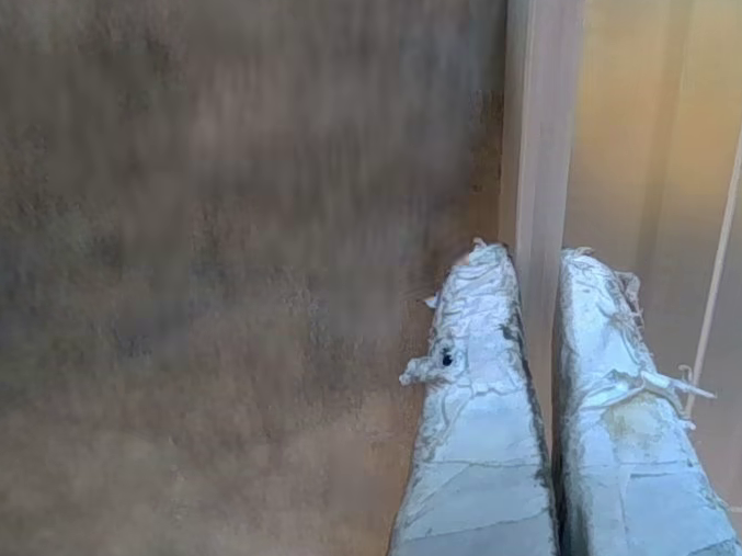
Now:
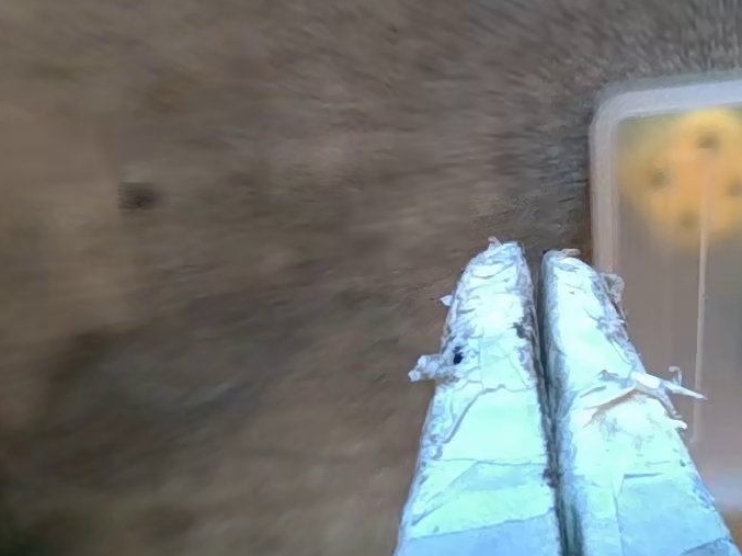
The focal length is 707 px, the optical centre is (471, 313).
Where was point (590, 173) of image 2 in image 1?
[496, 79]
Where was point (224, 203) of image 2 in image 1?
out of view
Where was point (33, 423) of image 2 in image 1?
out of view
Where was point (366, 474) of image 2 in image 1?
[159, 481]
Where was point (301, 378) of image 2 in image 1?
[44, 364]
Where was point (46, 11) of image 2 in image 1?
out of view
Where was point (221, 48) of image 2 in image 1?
out of view
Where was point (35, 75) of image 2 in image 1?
out of view
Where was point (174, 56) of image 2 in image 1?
out of view
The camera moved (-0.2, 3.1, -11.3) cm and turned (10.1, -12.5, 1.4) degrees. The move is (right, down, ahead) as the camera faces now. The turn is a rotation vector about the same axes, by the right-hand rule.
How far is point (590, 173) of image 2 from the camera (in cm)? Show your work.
In image 1: (496, 79)
Lens distortion: small
With the camera's turn undone = (496, 79) rotated by (-10.1, 12.5, -1.4) degrees = (646, 204)
Shift in x = 646 - 590 = 56 px
Pixels from centre = 646 - 471 = 175 px
Depth = (focal length * move right - pixels from centre * move ahead) / shift = (707 * (-0.2) - 175 * (-11.3)) / 56 = (-141.4 - (-1977.5)) / 56 = 1836.1 / 56 = 32.8 cm
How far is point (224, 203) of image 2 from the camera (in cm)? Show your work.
In image 1: out of view, so can't triangulate
Depth by eye: about 33.8 cm
